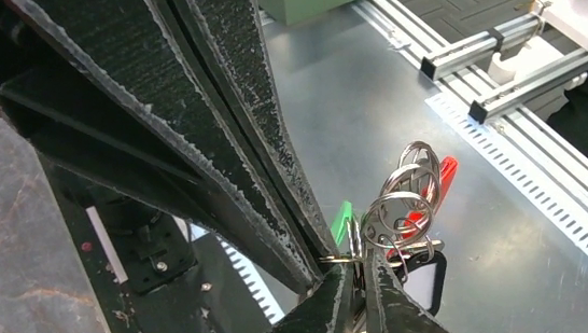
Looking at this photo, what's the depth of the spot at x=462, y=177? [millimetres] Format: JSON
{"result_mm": 586}
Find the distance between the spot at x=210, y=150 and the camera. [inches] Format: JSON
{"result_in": 3.5}
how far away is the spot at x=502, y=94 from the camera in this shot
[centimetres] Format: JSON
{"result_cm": 64.6}
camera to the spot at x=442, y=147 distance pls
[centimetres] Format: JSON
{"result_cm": 62.0}
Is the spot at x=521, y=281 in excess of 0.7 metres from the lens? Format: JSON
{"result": false}
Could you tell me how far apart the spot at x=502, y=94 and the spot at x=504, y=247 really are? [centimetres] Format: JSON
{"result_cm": 24.4}
